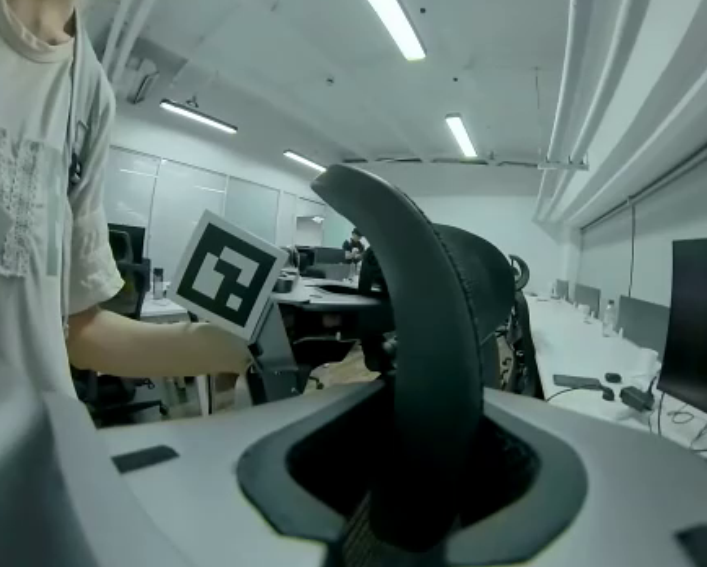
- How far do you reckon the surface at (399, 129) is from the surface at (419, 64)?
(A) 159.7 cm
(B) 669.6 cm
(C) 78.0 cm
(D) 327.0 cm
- A
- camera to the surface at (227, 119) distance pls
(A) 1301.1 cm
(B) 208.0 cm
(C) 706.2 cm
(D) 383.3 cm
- D
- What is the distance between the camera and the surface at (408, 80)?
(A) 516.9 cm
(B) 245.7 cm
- B
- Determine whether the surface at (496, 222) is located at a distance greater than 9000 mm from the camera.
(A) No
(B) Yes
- A
